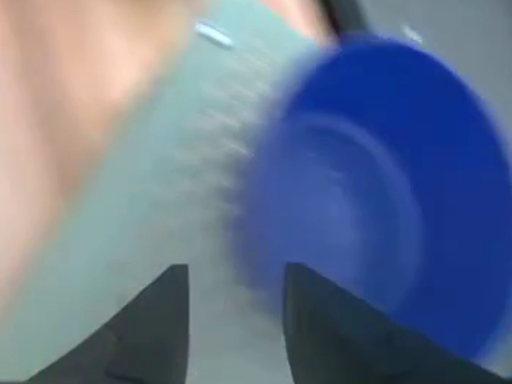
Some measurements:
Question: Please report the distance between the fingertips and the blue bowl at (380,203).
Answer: About 0.128m.

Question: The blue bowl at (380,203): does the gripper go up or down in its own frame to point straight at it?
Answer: Down.

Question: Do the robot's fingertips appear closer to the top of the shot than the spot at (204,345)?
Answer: Yes.

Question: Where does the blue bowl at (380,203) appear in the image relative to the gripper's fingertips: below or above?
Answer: Above.

